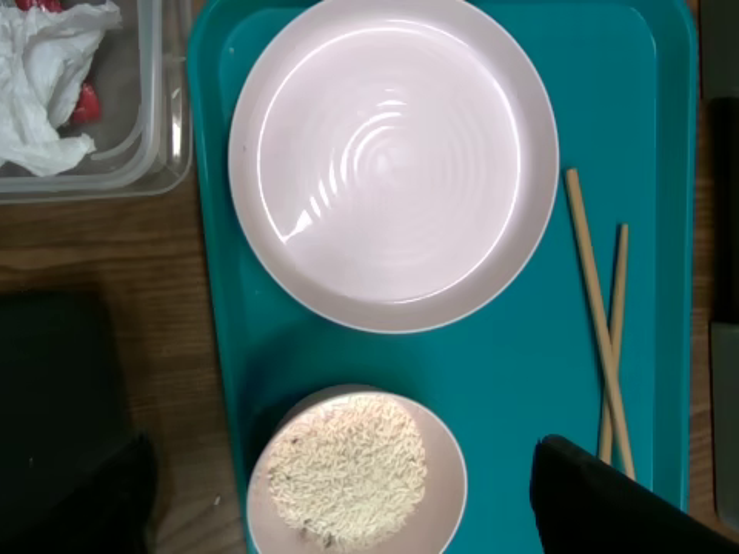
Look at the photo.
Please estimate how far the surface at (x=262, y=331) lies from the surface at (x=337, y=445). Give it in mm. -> 80
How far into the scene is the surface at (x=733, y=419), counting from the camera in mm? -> 363
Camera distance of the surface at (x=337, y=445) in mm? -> 292
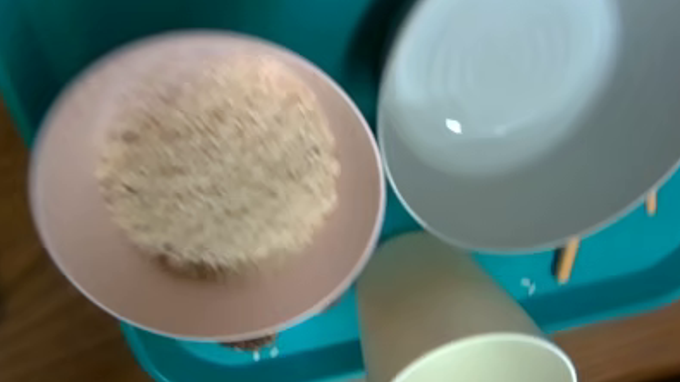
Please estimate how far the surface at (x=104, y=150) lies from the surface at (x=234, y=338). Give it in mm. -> 90
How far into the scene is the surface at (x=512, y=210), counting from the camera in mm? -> 232
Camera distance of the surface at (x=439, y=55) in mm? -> 221
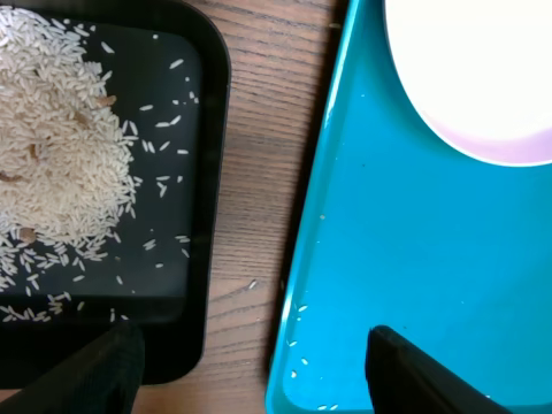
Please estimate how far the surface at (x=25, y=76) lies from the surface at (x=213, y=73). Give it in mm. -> 84
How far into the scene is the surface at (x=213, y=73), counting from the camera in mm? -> 173
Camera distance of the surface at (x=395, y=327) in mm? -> 270
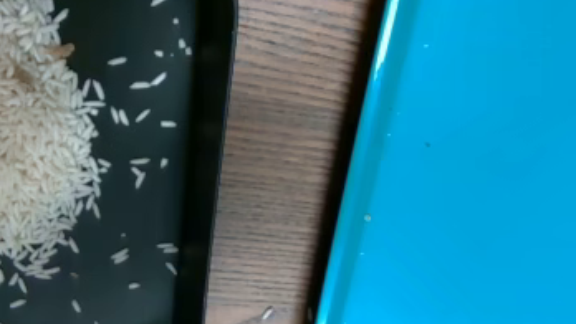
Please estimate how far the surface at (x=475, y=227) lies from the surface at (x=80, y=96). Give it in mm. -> 169
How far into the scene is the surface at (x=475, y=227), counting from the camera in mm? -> 235
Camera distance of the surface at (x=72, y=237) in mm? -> 202
